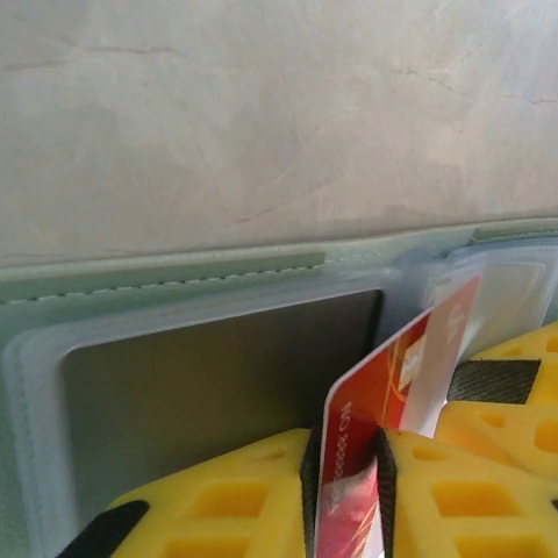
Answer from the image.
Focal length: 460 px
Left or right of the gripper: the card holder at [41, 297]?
Easy: left.
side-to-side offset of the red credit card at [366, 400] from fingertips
Best guess: 0.3 centimetres to the right.
